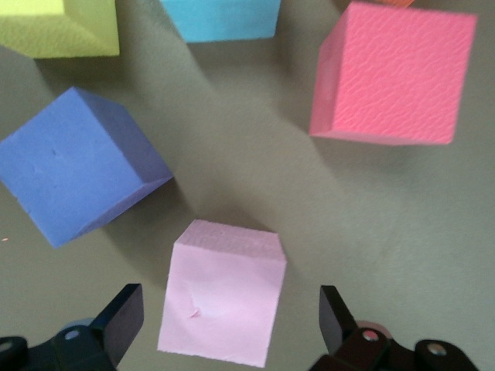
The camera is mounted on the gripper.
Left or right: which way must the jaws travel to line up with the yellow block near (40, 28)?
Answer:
left
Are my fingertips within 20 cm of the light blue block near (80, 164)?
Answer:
yes
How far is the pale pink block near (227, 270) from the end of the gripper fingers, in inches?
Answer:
0.9
